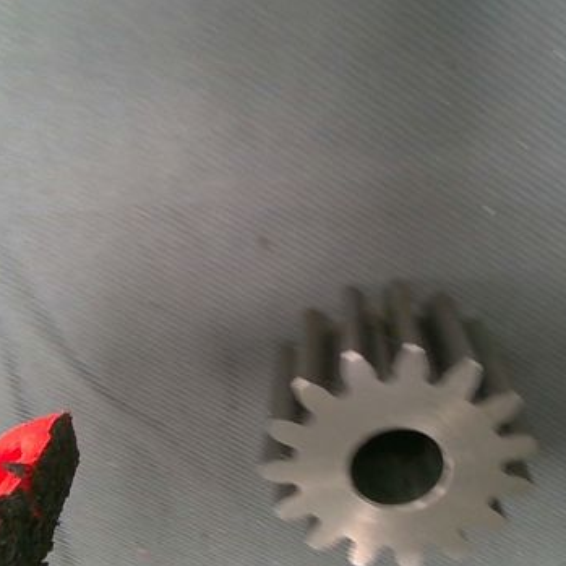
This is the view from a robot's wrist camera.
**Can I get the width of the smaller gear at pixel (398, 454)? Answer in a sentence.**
The width of the smaller gear at pixel (398, 454) is 4.0 centimeters.

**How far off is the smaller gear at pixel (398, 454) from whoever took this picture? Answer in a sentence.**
From where the picture was taken, the smaller gear at pixel (398, 454) is about 10.7 centimeters away.

